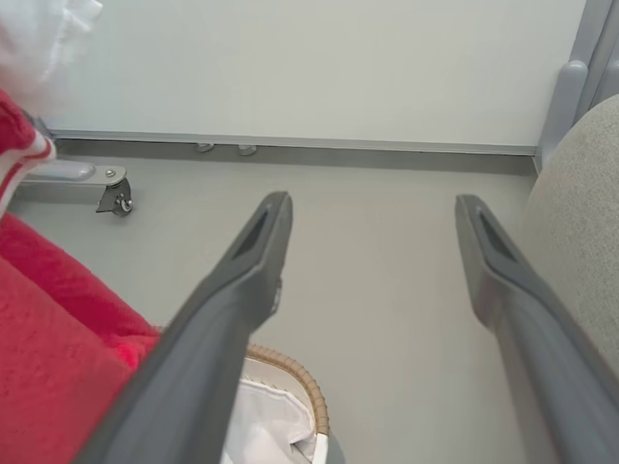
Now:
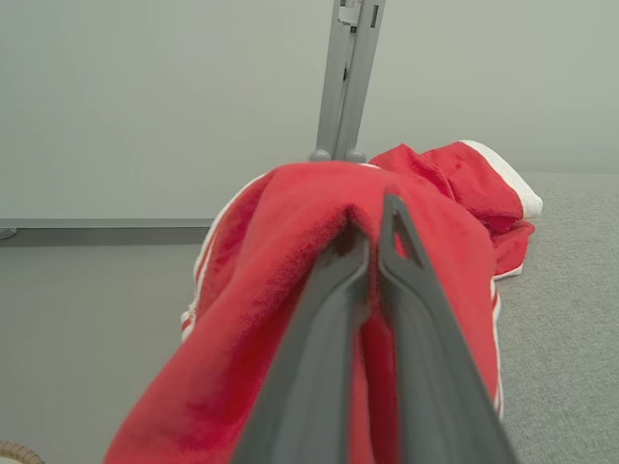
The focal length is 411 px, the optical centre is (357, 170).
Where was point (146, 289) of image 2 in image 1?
[374, 210]
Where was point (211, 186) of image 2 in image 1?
[439, 104]
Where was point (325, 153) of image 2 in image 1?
[581, 65]
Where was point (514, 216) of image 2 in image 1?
out of view
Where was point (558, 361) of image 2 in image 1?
out of view
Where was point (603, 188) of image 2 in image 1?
out of view
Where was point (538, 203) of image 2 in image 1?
out of view
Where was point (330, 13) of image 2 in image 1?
out of view
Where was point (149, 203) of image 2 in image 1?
[375, 122]
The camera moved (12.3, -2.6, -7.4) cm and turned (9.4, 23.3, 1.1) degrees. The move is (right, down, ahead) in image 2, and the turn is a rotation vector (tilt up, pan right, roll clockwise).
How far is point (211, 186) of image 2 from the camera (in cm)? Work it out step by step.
Same point in image 1: (439, 104)
Lens distortion: small
Corrected for the turn = (439, 104) rotated by (-9.4, -23.3, -1.1) degrees = (269, 173)
Shift in x = 269 − 211 = 58 px
Pixels from centre = 269 − 357 = -88 px
Depth = (focal length × move right − pixels from centre × move ahead) / shift = (411 × 12.3 − (-88) × (-7.4)) / 58 = (5055.3 − 651.2) / 58 = 4404.1 / 58 = 75.9 cm
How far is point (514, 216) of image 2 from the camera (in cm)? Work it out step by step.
Same point in image 1: out of view, so can't triangulate
Estimated depth ≈ 38.1 cm
